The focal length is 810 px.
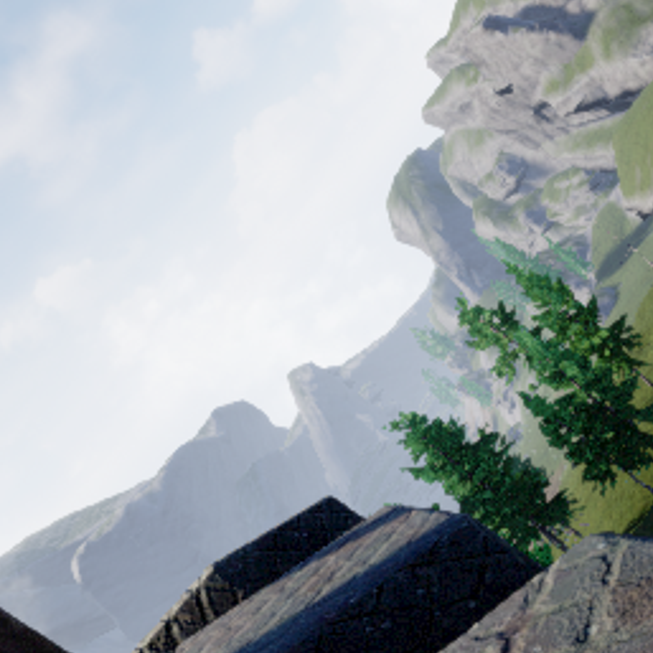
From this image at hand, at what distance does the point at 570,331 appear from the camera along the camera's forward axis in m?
44.2

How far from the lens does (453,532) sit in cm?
350

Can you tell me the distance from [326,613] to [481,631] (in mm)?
1295

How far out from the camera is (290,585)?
14.0ft

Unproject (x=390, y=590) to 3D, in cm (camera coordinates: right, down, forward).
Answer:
(29, 107, 342)

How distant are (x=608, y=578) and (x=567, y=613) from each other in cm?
14

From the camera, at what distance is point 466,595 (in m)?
3.46

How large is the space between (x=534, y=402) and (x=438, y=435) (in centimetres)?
509

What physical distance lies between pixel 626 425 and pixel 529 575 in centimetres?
3881

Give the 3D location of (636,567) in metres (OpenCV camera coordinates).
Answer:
(0.78, 0.60, 1.96)

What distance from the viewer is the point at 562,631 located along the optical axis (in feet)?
6.23

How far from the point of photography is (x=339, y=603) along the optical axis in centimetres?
342

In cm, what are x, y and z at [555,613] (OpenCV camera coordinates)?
(58, 72, 202)

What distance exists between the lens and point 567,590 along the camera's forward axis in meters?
2.09

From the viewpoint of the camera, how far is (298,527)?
6.24 meters

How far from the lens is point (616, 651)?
1.66 metres
